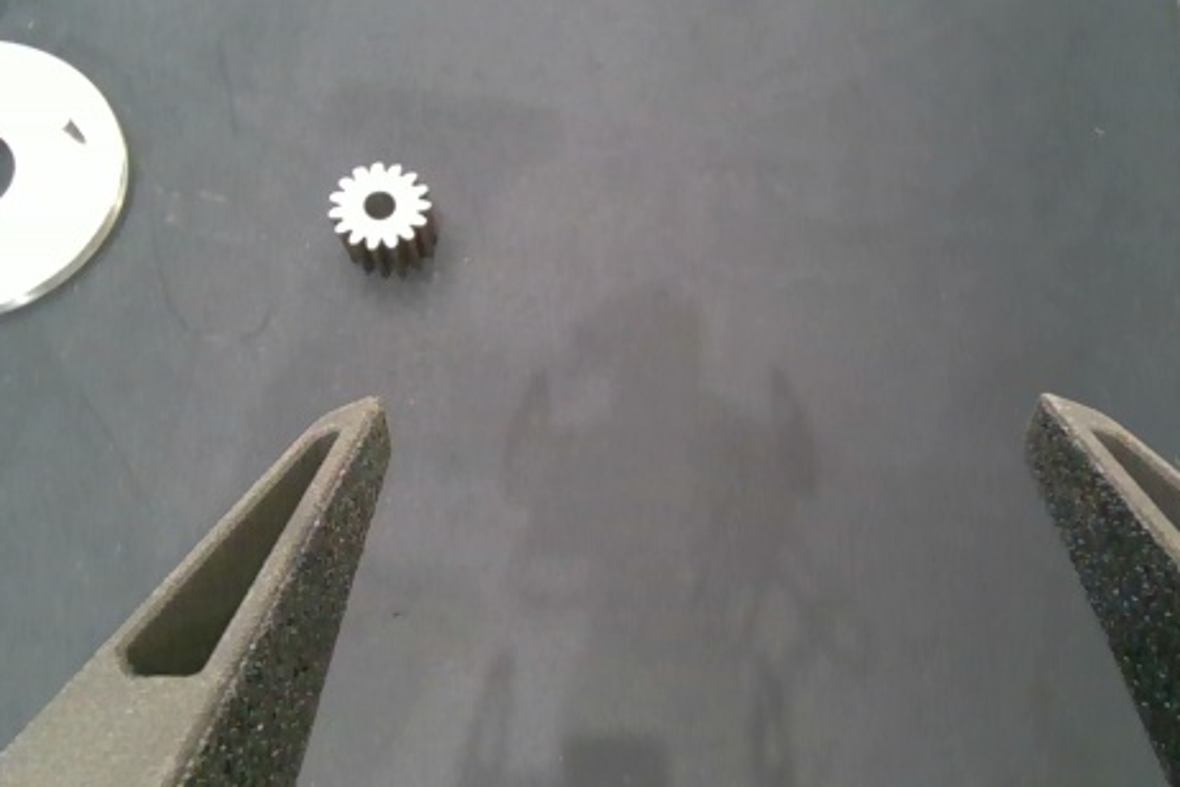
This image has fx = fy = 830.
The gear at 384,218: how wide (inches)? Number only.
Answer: 1.7
